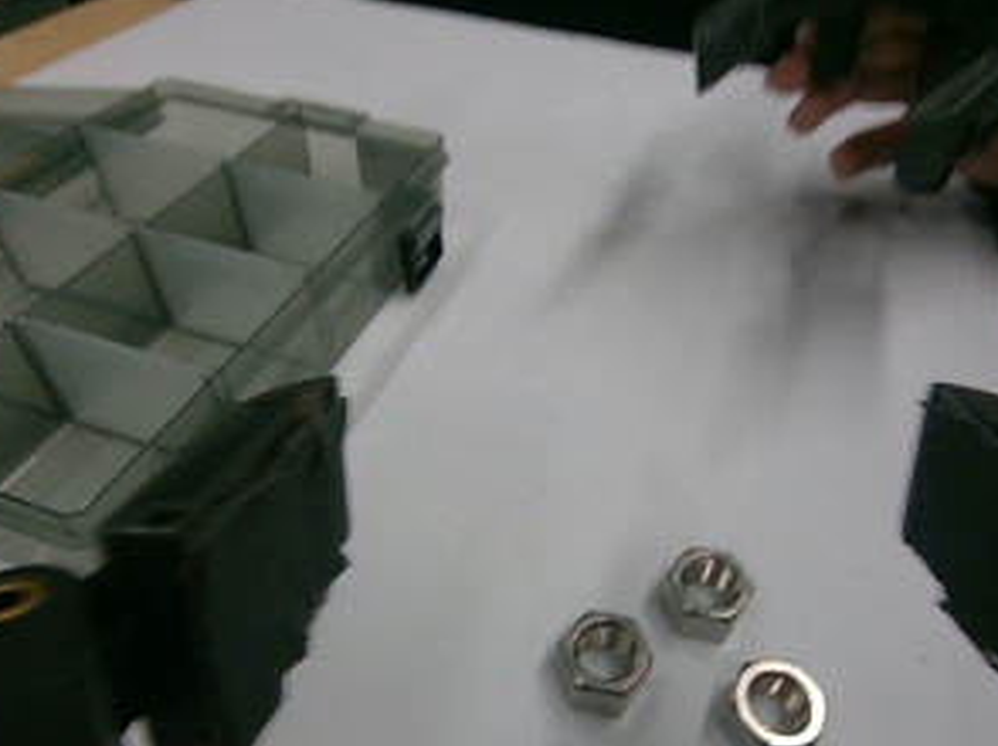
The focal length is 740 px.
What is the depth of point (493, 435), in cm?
23.6
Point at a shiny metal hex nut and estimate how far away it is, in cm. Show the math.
Position in the image: (772, 717)
Edge pixels: (724, 713), (826, 713)
Size in pixels = 826 − 724 = 102 px
True size ≈ 2.3 cm
Distance = focal length × true size / size in pixels = 740 × 2.3 / 102 = 16.7 cm
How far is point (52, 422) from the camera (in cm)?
22.2
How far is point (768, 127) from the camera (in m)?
0.406
